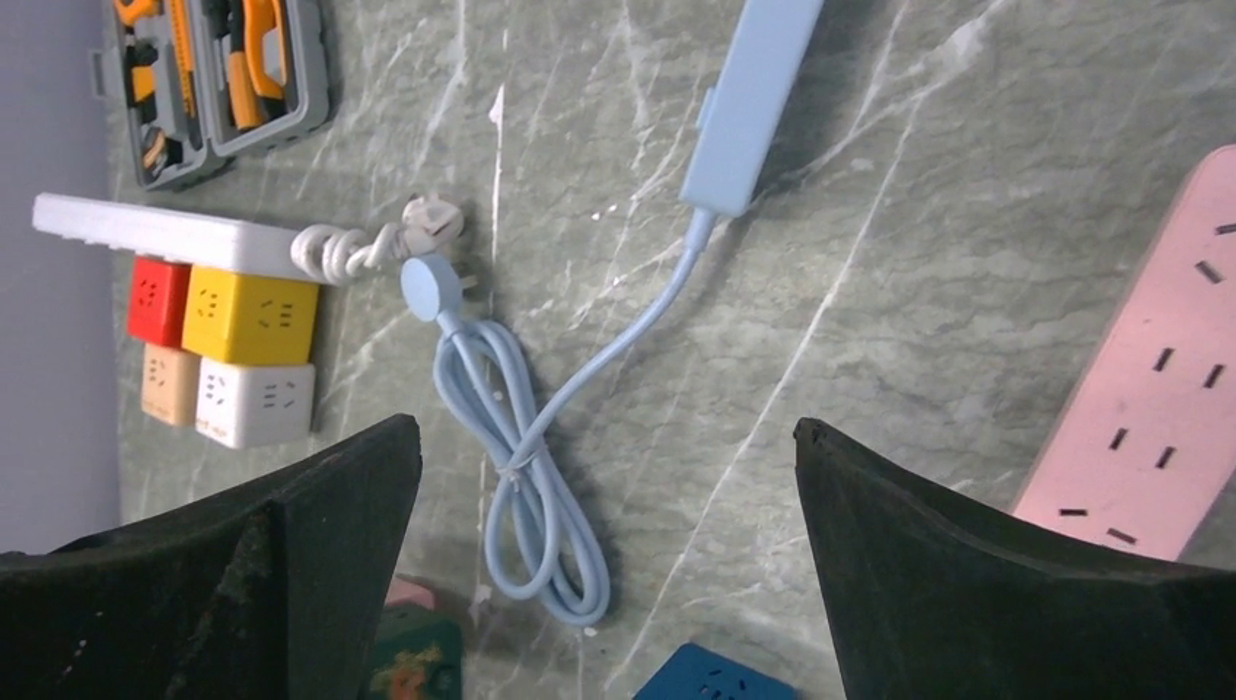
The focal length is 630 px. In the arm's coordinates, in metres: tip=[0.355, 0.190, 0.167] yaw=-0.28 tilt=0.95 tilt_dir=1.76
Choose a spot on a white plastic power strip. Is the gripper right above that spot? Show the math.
White plastic power strip: at (194, 239)
Spot straight below the gripper: (805, 370)
Offset right in the image ≈ -0.347 m
Offset up in the image ≈ 0.071 m
Image right, in the arm's axes = (cos(yaw), sin(yaw)) = (cos(-0.28), sin(-0.28)) = (0.961, -0.276)
Image up, in the arm's axes = (-sin(yaw), cos(yaw)) = (0.276, 0.961)
Move = offset right × image right + offset up × image up = -0.347 × (0.961, -0.276) + 0.071 × (0.276, 0.961) = (-0.314, 0.164) m
Goal = tip + move = (0.355, 0.190) + (-0.314, 0.164) = (0.041, 0.354) m
Distance to move = √((-0.314)² + 0.164²) = 0.354 m
Lined up (within 0.02 m)? 0.354 ≥ 0.02, so no
